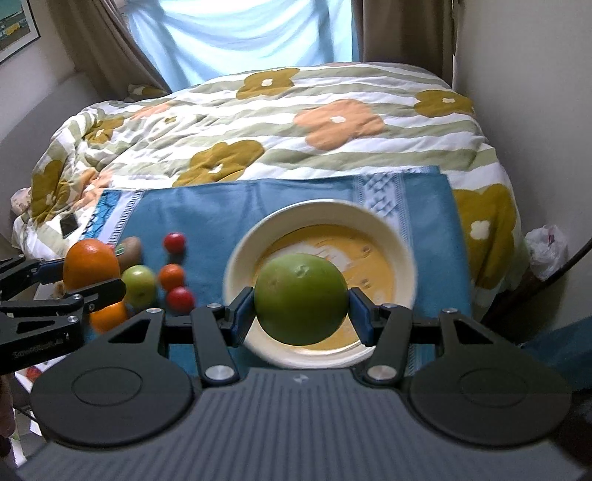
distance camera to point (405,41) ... 1085 millimeters
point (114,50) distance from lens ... 1167 millimeters
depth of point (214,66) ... 1419 millimeters
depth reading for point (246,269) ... 316 millimeters
